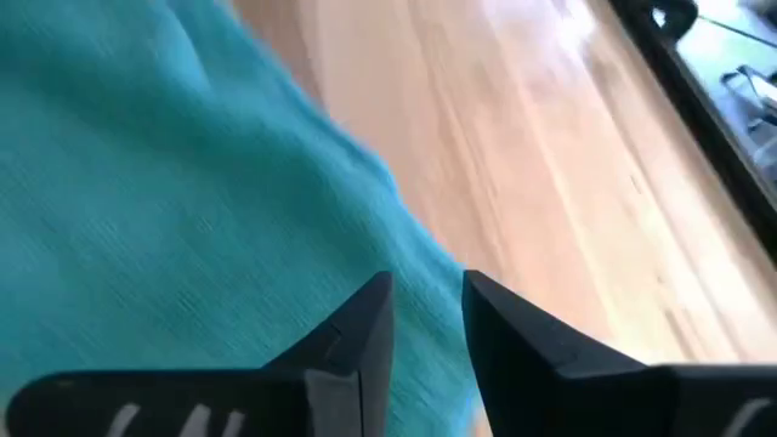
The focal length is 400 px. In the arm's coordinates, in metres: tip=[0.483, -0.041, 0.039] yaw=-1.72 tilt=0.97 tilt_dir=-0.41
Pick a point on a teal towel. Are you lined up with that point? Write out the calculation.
Teal towel: at (203, 216)
Spot straight below the gripper: (376, 332)
Offset right in the image ≈ -0.067 m
Offset up in the image ≈ 0.033 m
Image right, in the arm's axes = (cos(yaw), sin(yaw)) = (cos(-1.72), sin(-1.72)) = (-0.149, -0.989)
Image up, in the arm's axes = (-sin(yaw), cos(yaw)) = (0.989, -0.149)
Move = offset right × image right + offset up × image up = -0.067 × (-0.149, -0.989) + 0.033 × (0.989, -0.149) = (0.043, 0.061) m
Target = tip + move = (0.483, -0.041) + (0.043, 0.061) = (0.526, 0.020) m
Length of the move = √(0.043² + 0.061²) = 0.075 m
Lined up (within 0.02 m)? 0.075 ≥ 0.02, so no
